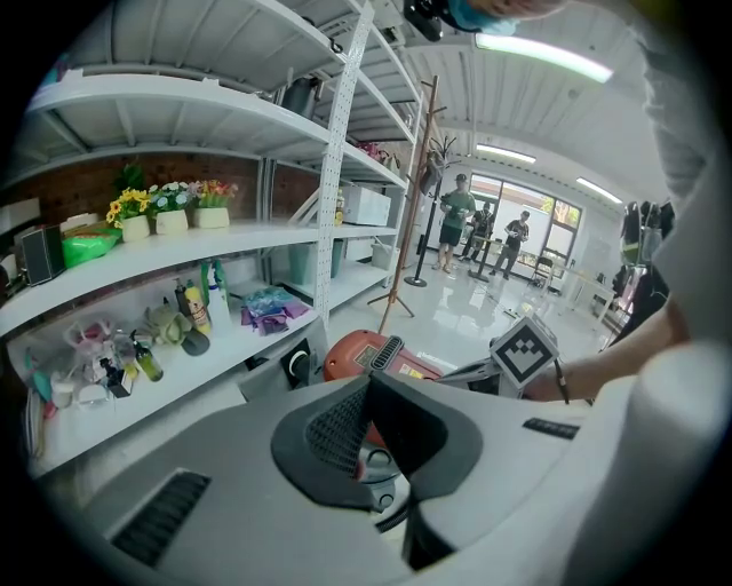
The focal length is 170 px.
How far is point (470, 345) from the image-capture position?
112.7 centimetres

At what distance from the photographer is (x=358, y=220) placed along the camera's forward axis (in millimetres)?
1091

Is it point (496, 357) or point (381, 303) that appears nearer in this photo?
point (496, 357)

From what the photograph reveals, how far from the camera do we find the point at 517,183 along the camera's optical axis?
3.513m

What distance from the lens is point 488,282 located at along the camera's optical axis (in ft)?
9.569

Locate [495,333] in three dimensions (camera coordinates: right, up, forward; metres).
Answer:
(1.108, -0.375, 1.315)

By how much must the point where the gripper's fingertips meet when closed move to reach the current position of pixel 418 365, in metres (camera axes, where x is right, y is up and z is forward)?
(0.095, -0.108, 0.241)

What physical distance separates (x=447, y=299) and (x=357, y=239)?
131.9 cm

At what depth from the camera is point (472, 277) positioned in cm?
294.6

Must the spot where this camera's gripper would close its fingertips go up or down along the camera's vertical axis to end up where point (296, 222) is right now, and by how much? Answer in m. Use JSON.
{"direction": "up", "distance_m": 0.415}

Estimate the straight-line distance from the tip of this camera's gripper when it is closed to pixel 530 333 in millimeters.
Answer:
185

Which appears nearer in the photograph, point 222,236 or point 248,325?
point 222,236

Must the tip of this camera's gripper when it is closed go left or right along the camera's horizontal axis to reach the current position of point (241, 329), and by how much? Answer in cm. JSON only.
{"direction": "left", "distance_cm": 57.5}

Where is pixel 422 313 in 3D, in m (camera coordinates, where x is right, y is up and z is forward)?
(0.446, -0.186, 1.444)

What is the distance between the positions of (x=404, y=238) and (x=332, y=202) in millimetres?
512

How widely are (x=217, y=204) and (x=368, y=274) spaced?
48.10 inches

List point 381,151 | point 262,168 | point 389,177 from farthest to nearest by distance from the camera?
point 381,151 → point 389,177 → point 262,168

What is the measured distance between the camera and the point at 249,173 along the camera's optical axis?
2.715 feet

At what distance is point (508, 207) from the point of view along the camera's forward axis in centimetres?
392.8

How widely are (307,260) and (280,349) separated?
0.562m

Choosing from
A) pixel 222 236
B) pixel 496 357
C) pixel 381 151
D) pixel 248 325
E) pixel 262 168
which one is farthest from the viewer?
pixel 381 151

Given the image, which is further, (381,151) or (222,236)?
(381,151)

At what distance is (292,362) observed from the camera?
34.8 cm

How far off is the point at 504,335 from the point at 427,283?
2.084 m

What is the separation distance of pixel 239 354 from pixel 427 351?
0.974m

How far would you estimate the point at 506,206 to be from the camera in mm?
3949

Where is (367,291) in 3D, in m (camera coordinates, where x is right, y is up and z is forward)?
(-0.029, 0.002, 1.663)
